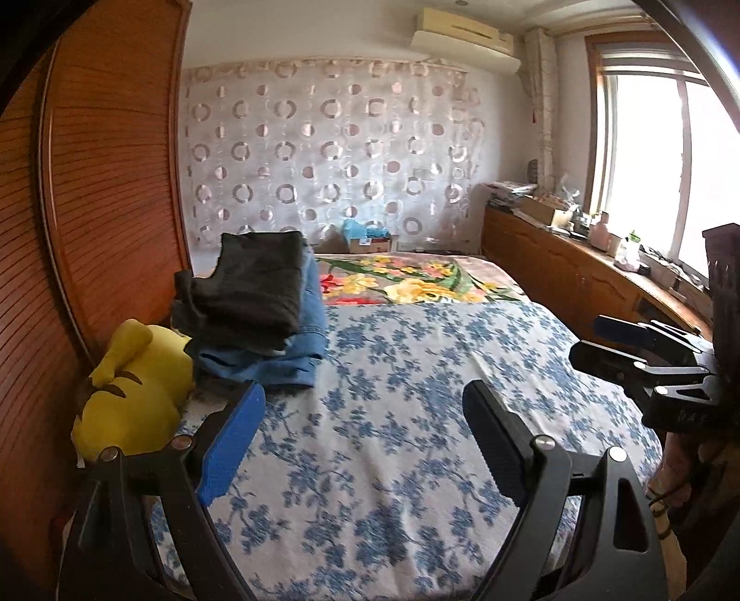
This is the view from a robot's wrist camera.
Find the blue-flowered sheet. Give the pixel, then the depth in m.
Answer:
(x=416, y=361), 0.38 m
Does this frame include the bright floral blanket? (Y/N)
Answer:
Y
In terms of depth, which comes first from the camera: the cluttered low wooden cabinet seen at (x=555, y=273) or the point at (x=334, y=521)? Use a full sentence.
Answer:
The cluttered low wooden cabinet seen at (x=555, y=273) and the point at (x=334, y=521) differ in depth, and the closer of them is the point at (x=334, y=521).
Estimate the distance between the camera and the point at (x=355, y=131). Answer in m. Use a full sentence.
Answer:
Measured from the camera, the point at (x=355, y=131) is 1.64 m away.
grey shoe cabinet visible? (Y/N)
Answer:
N
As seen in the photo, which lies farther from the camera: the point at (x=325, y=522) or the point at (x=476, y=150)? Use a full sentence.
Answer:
As for the point at (x=325, y=522) and the point at (x=476, y=150), the farther away is the point at (x=476, y=150).
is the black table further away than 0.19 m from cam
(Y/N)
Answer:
The camera can't see the black table from here.
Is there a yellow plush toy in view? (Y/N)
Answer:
Y
